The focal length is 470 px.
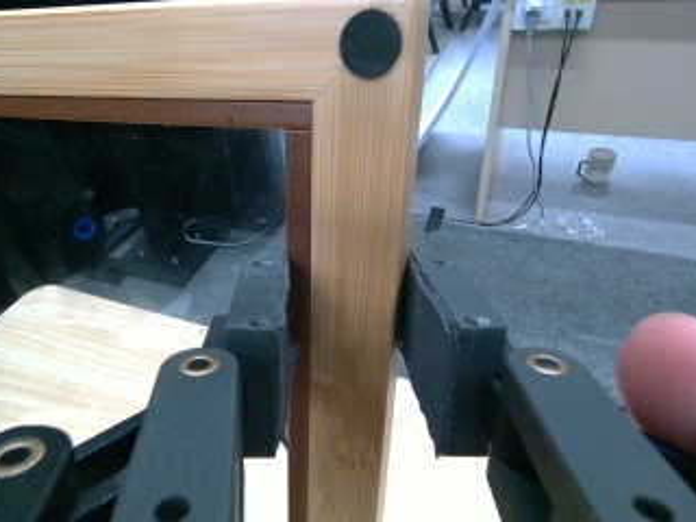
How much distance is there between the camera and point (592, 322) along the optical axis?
4.176 feet

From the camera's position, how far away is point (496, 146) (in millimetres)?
1466

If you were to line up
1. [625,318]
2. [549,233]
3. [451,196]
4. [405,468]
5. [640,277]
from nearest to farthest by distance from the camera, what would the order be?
[405,468] < [625,318] < [640,277] < [549,233] < [451,196]

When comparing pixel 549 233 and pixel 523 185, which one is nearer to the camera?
pixel 549 233

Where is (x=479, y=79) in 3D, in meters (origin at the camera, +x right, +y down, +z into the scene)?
(0.685, -0.954, 2.539)

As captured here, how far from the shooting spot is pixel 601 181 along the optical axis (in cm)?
174.8

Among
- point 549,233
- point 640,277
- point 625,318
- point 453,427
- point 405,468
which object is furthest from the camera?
point 549,233

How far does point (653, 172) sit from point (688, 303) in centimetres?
66.1

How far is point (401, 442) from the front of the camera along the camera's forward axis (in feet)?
1.05

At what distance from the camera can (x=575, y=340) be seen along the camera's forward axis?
4.058 feet

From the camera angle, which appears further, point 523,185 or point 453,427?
point 523,185

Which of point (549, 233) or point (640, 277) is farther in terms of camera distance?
point (549, 233)

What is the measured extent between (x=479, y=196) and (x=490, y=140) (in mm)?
211

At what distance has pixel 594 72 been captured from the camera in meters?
1.23

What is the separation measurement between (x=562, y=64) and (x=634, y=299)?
64.6 centimetres

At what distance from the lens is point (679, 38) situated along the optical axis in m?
1.13

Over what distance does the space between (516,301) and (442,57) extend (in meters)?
1.94

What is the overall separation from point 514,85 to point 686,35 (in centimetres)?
36.3

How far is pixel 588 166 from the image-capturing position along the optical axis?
5.671 feet

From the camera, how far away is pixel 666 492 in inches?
2.06

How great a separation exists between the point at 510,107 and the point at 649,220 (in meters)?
0.62

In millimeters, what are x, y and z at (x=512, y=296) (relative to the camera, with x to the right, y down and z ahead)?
(454, 100, 1359)

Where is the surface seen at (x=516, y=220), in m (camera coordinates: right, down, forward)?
(0.555, -0.134, 1.619)
